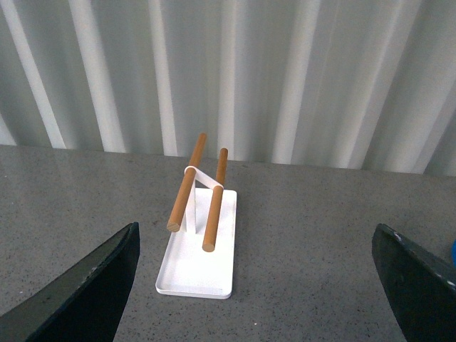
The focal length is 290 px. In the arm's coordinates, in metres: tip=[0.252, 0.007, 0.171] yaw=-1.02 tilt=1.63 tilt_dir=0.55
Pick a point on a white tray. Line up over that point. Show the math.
White tray: at (196, 273)
Spot straight below the gripper: below the picture
Gap right in the picture ≈ -0.047 m
Gap up in the picture ≈ 0.227 m
Picture right, in the arm's axes = (cos(yaw), sin(yaw)) = (cos(-1.02), sin(-1.02)) = (0.523, -0.852)
Picture up, in the arm's axes = (-sin(yaw), cos(yaw)) = (0.852, 0.523)
Move = gap right * picture right + gap up * picture up = -0.047 * (0.523, -0.852) + 0.227 * (0.852, 0.523) = (0.169, 0.159) m
Target = tip + move = (0.252, 0.007) + (0.169, 0.159) = (0.421, 0.166) m
Distance to move = sqrt(0.169^2 + 0.159^2) = 0.232 m
Lined up before the move (within 0.02 m)? 0.232 >= 0.02, so no
